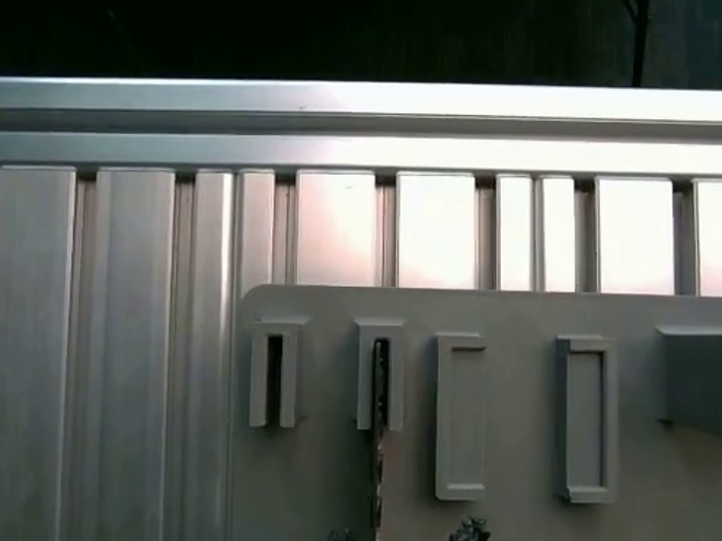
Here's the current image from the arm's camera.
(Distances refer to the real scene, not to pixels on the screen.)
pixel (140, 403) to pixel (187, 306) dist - 4.1 cm
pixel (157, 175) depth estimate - 22.7 cm
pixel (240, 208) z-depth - 22.8 cm
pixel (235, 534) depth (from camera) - 21.1 cm
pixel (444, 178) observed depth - 23.1 cm
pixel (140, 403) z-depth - 21.8 cm
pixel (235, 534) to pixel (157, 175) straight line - 14.2 cm
